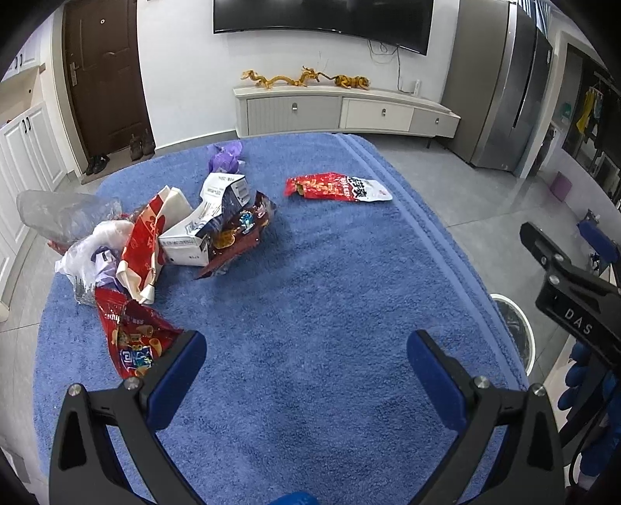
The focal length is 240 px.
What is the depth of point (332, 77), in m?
1.270
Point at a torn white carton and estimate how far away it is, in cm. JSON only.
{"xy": [202, 229], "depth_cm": 20.7}
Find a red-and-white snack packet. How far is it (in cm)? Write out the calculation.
Pixel: (338, 188)
Opposite edges: (285, 183), (388, 189)
Size in pixels = √((388 - 285)² + (189 - 183)²) = 103 px
Physical size ≈ 14.6 cm
Depth = focal length × physical size / size in pixels = 240 × 14.6 / 103 = 34.0 cm
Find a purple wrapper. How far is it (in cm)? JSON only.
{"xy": [225, 157], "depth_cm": 30.4}
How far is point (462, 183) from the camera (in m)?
1.360
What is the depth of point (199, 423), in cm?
13.7
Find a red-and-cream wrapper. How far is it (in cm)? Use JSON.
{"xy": [148, 241], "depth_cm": 20.3}
